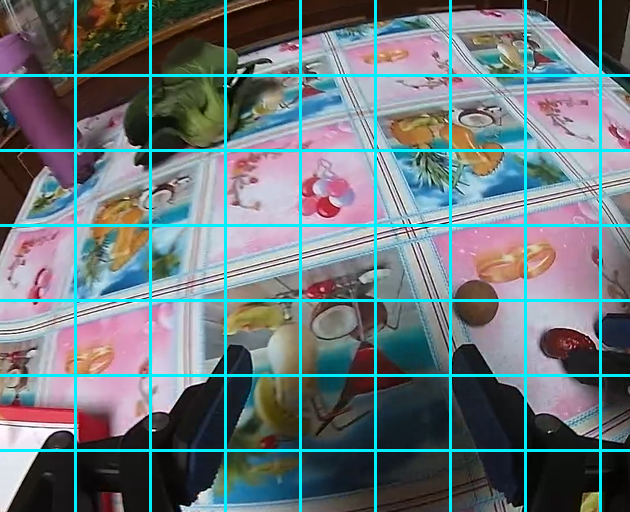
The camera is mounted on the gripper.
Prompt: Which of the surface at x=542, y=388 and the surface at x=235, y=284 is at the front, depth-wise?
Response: the surface at x=542, y=388

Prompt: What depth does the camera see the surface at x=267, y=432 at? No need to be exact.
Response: 16 cm

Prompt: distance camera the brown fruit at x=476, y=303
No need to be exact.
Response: 15 cm

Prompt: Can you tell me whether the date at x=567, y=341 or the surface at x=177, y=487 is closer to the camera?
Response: the surface at x=177, y=487

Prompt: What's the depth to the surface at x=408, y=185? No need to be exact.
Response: 23 cm

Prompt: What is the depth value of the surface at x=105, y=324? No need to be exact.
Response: 22 cm

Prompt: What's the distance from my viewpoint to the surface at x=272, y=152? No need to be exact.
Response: 29 cm

